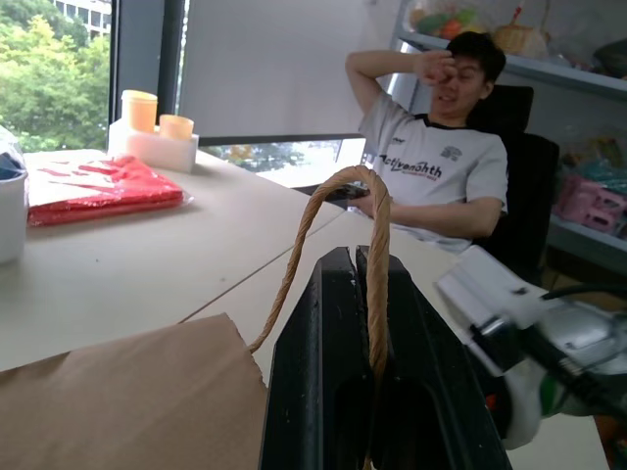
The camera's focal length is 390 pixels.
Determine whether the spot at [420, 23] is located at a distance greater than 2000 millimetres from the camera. No
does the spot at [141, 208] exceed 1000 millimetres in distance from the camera No
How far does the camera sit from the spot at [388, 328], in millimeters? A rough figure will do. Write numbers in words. Sixty-four millimetres
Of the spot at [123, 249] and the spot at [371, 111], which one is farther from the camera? The spot at [371, 111]
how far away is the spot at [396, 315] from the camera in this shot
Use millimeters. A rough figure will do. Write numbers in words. Sixty-seven millimetres
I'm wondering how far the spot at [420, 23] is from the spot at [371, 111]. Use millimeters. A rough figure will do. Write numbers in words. Five hundred eighty-three millimetres
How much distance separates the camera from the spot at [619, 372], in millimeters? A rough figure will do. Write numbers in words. One hundred ninety-seven millimetres
